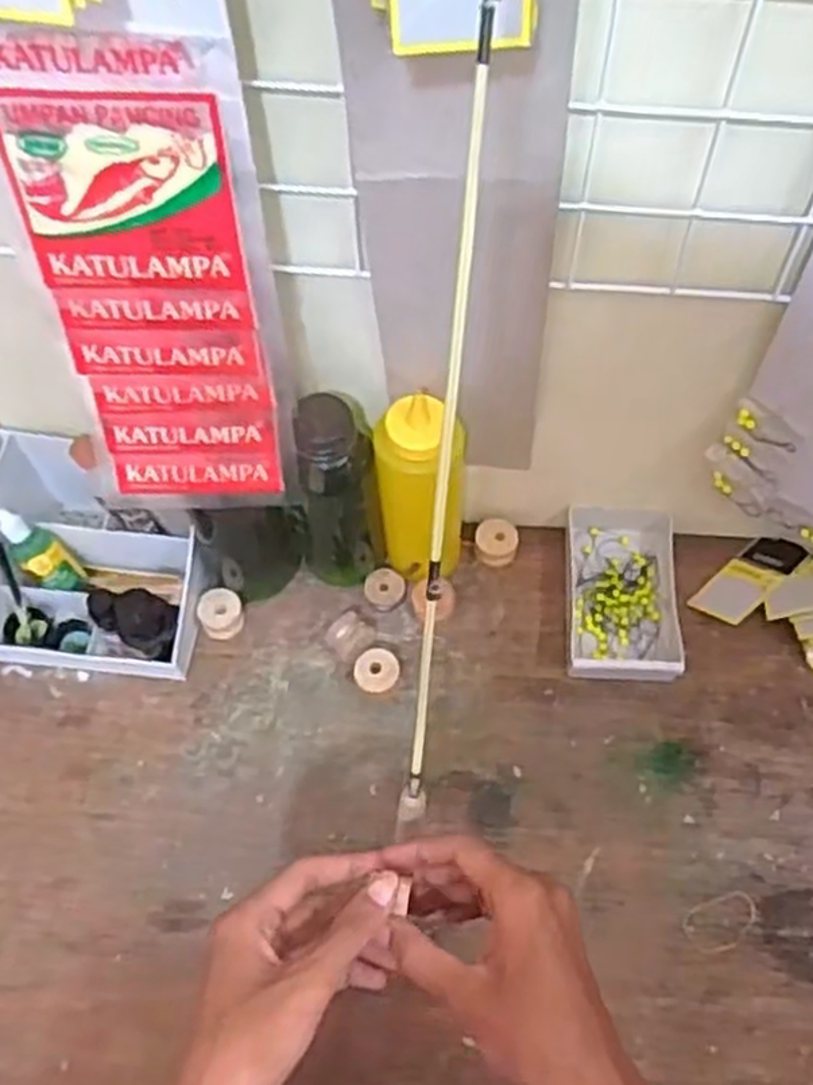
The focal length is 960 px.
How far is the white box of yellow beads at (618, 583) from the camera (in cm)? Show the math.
Edges: (623, 509), (623, 680)
True size ≈ 13.4 cm
Size in the image = 680 - 509 = 171 px
Depth = focal length × true size / size in the image = 960 × 13.4 / 171 = 75.2 cm
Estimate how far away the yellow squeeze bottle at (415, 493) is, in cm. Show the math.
Edges: (408, 394), (420, 580)
True size ≈ 13.5 cm
Size in the image = √((420 - 408)² + (580 - 394)²) = 186 px
Depth = focal length × true size / size in the image = 960 × 13.5 / 186 = 69.7 cm
